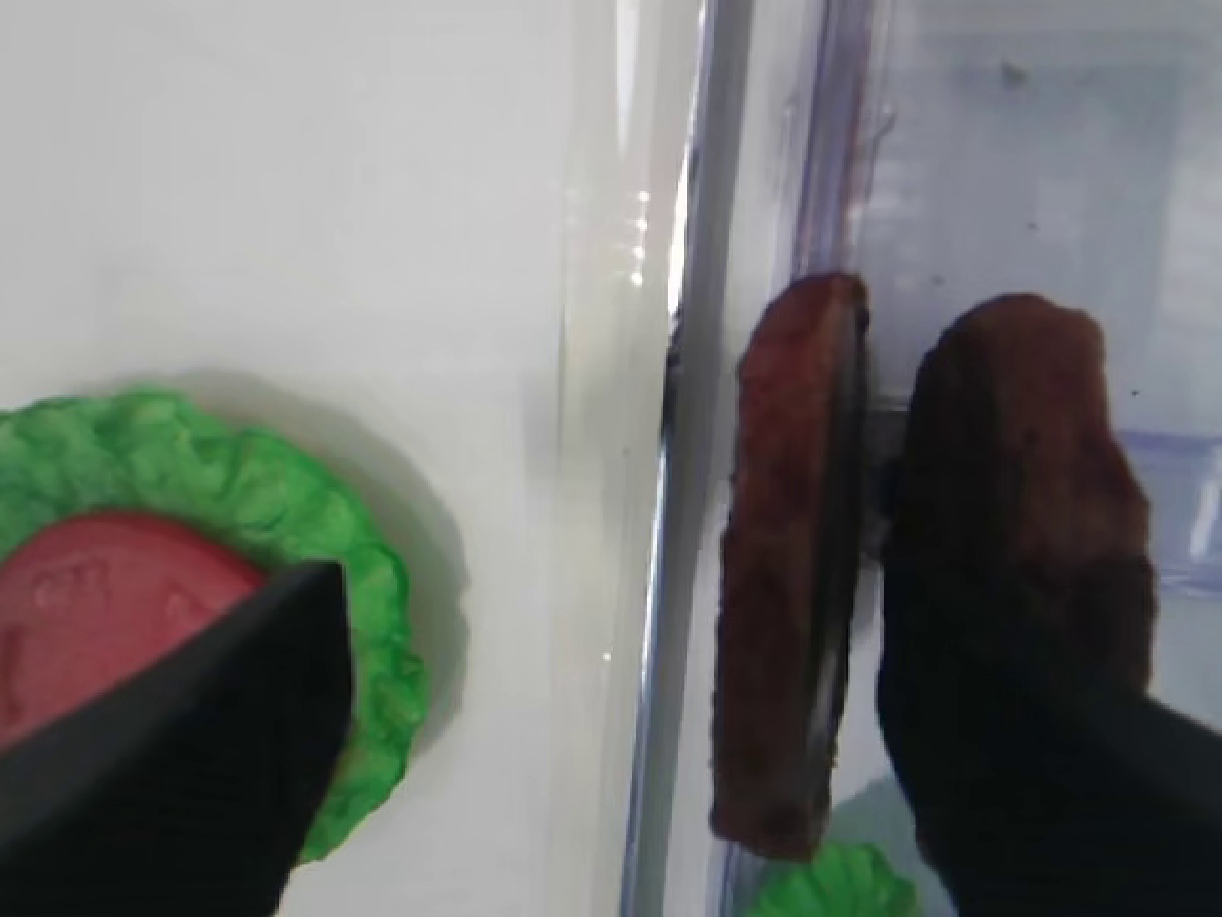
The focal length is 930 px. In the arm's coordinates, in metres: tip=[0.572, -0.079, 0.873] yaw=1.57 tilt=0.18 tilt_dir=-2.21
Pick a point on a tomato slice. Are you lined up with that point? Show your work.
Tomato slice: at (104, 591)
Spot straight below the gripper: (668, 441)
Error right in the picture ≈ -0.113 m
Error up in the picture ≈ -0.028 m
Picture right, in the arm's axes = (cos(yaw), sin(yaw)) = (cos(1.57), sin(1.57)) = (0.001, 1.000)
Picture up, in the arm's axes = (-sin(yaw), cos(yaw)) = (-1.000, 0.001)
Move = error right × picture right + error up × picture up = -0.113 × (0.001, 1.000) + (-0.028) × (-1.000, 0.001) = (0.028, -0.113) m
New position = tip + move = (0.572, -0.079) + (0.028, -0.113) = (0.600, -0.192) m
Distance to move = √(0.028² + (-0.113)²) = 0.116 m
Lined up (within 0.02 m)? 0.116 ≥ 0.02, so no
